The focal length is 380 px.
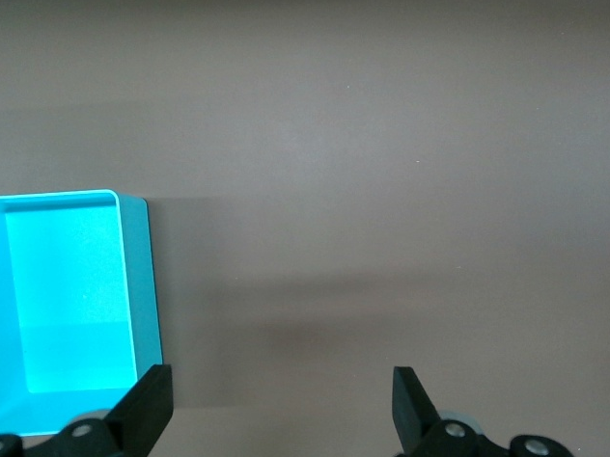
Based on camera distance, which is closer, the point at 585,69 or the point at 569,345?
the point at 585,69

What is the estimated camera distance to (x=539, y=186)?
552mm

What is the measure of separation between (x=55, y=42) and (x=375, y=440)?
0.782 metres

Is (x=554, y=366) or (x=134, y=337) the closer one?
(x=134, y=337)

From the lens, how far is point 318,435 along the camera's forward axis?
0.595m

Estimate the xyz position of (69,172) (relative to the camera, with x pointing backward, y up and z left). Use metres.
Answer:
(-0.569, 0.086, 0.358)

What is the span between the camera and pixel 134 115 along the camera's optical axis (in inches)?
22.01

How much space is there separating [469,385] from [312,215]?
36.5 cm

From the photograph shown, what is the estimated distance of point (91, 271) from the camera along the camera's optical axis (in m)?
0.578

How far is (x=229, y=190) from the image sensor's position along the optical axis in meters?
0.565

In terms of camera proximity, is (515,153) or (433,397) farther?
(433,397)

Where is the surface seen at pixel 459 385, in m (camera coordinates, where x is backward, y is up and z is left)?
(-0.581, -0.247, -0.244)

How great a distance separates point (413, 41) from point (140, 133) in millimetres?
424

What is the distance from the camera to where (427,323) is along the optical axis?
57.5 centimetres

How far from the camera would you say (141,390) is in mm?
126

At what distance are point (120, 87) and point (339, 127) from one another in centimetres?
33.1

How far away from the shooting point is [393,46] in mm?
540

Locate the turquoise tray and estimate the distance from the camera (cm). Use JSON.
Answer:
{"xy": [140, 285], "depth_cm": 51.8}
